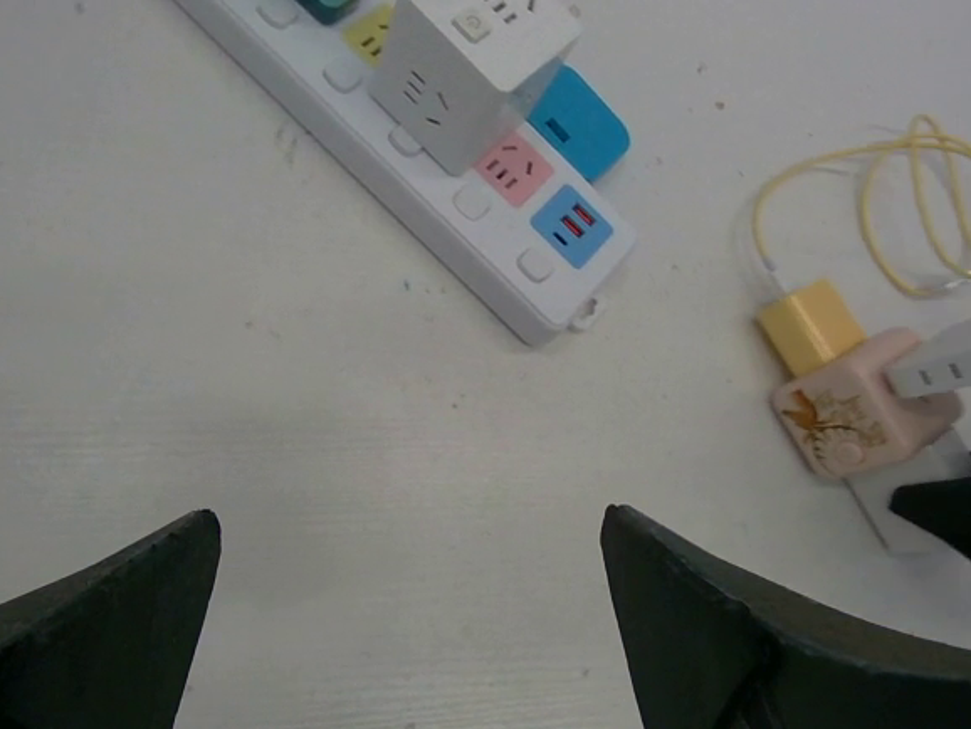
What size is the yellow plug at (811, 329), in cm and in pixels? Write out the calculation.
Physical span ≈ 4.1 cm
Edges: (790, 294), (831, 360)
Span in the image = √((831 - 790)² + (360 - 294)²) = 78 px
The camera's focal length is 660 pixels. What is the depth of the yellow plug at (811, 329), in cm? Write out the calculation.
Distance = focal length · physical span / span in the image = 660 · 4.1 / 78 = 34.7 cm
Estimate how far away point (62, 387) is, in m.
0.266
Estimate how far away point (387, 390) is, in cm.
30.6
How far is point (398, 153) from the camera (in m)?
0.302
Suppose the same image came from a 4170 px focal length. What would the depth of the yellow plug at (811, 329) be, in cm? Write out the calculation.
Distance = focal length · physical span / span in the image = 4170 · 4.1 / 78 = 219.2 cm
